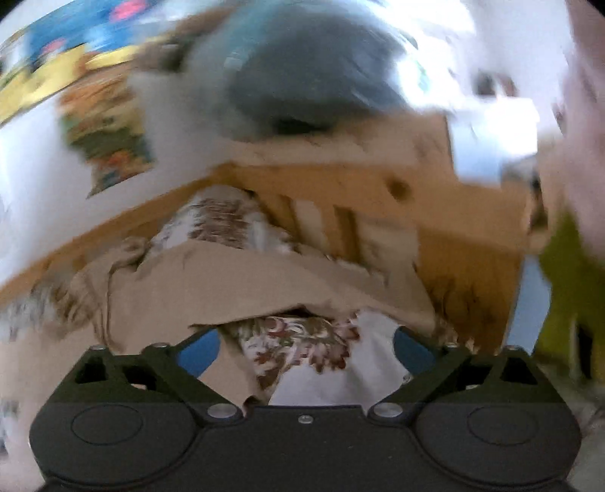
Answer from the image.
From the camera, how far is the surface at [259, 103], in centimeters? approx. 36.2cm
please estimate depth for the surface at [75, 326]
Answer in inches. approx. 19.3in
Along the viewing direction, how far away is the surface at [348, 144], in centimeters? approx. 34.1cm
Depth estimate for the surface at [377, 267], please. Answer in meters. approx. 0.407m
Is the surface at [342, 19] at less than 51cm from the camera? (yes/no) yes
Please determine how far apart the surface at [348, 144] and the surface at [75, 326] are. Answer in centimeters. approx. 69.9cm
